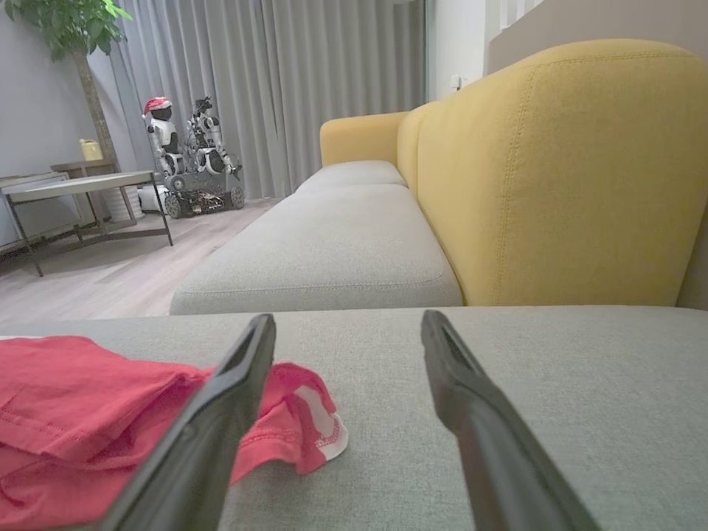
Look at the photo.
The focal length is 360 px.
I'd like the distance from the camera to point column 209, row 452. Measure in m. Reply in plain English.
Answer: The camera is 0.06 m from point column 209, row 452.
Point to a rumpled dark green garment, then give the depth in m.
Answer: I can't answer that: there isn't a rumpled dark green garment in the photo.
how far apart the garment at pixel column 54, row 399 and point column 379, row 484
Measure in m. Reply in plain English.
Answer: Just about 0.23 m.
